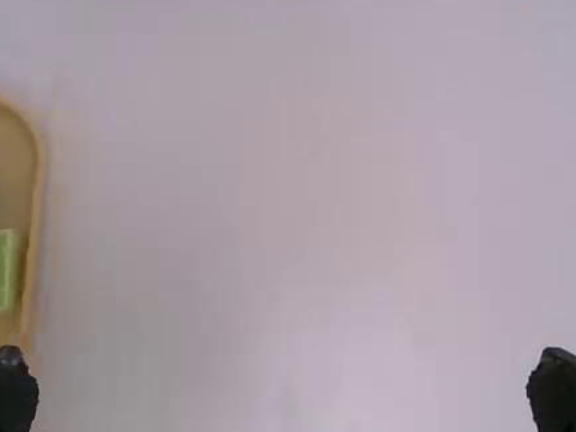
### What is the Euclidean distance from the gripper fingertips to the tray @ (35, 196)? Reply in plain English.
The distance from the fingertips to the tray @ (35, 196) is 18.3 centimetres.

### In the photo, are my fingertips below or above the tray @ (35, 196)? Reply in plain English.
In the photo, the fingertips are below the tray @ (35, 196).

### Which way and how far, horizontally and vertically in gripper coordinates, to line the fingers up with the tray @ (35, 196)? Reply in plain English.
In the tool frame, pointing the fingers straight at the tray @ (35, 196) calls for a shift of 11.1 centimetres to the left and 3.5 centimetres down.

